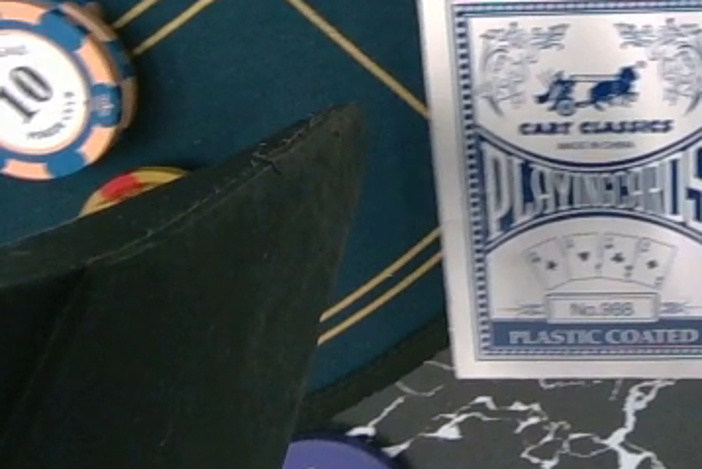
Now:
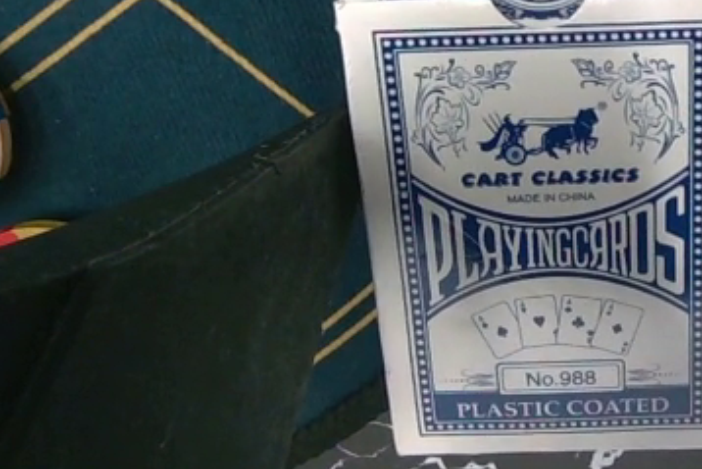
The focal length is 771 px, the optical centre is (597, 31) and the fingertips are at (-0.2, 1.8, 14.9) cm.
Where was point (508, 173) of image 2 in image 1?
[559, 123]
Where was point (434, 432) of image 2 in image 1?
[489, 357]
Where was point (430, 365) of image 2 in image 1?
[488, 295]
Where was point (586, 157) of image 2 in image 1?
[627, 110]
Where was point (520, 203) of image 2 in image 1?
[569, 149]
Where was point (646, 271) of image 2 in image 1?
[677, 213]
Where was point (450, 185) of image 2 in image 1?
[509, 133]
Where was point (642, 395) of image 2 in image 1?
[673, 326]
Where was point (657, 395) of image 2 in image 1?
[687, 326]
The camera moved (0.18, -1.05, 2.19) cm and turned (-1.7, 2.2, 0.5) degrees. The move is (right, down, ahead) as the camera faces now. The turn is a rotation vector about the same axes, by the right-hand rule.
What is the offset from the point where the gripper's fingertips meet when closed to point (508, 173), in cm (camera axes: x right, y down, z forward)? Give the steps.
Same point in image 1: (559, 123)
Lens distortion: small
Without the rotation = (559, 123) rotated by (1.7, -2.2, -0.5) degrees = (530, 101)
Shift in y = 101 - 173 = -72 px
Pixels from centre = 101 - 31 = 70 px
Depth = (focal length × move down - pixels from centre × move ahead) / shift = (771 × (-1.05) - 70 × 2.19) / (-72) = (-809.55 - 153.3) / (-72) = -962.85 / (-72) = 13.4 cm
Right of the camera = (x - centre x) × depth / focal length = (508 - 597) × 13.4 / 771 = -1.5 cm
Down from the camera = (y - centre y) × depth / focal length = (173 - 31) × 13.4 / 771 = 2.5 cm
From the fingertips = (right, down, depth) - fingertips = (-1.5, 2.5, 13.4) - (-0.2, 1.8, 14.9) = (-1.3, 0.7, -1.5) cm
Would closing now pinch that exact spot? yes
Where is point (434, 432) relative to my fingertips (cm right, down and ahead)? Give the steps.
Same point in image 1: (489, 357)
Lens distortion: small
Without the rotation = (489, 357) rotated by (1.7, -2.2, -0.5) degrees = (463, 333)
Shift in y = 333 - 432 = -99 px
Pixels from centre = 333 - 31 = 302 px
Depth = (focal length × move down - pixels from centre × move ahead) / shift = (771 × (-1.05) - 302 × 2.19) / (-99) = (-809.55 - 661.38) / (-99) = -1470.93 / (-99) = 14.9 cm
Right of the camera = (x - centre x) × depth / focal length = (434 - 597) × 14.9 / 771 = -3.2 cm
Down from the camera = (y - centre y) × depth / focal length = (432 - 31) × 14.9 / 771 = 7.7 cm
From the fingertips = (right, down, depth) - fingertips = (-3.2, 7.7, 14.9) - (-0.2, 1.8, 14.9) = (-3.0, 5.9, 0.0) cm
Would closing now pinch that exact spot? no
